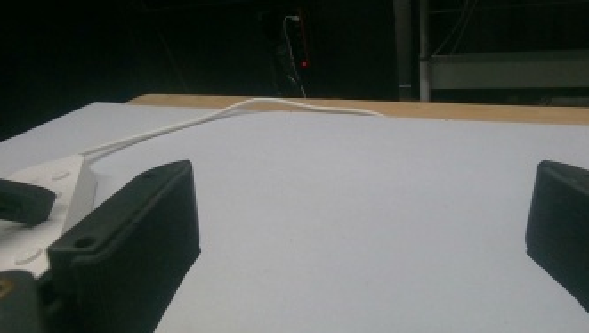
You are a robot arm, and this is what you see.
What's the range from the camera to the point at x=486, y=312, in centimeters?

Approx. 20.2 cm

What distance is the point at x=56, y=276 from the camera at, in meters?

Approx. 0.059 m

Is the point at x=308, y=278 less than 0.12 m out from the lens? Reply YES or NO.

NO

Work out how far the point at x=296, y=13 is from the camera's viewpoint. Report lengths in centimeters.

Approx. 215.7 cm

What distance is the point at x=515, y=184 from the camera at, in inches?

Approx. 11.6 in

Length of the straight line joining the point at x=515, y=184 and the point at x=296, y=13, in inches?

Approx. 81.3 in

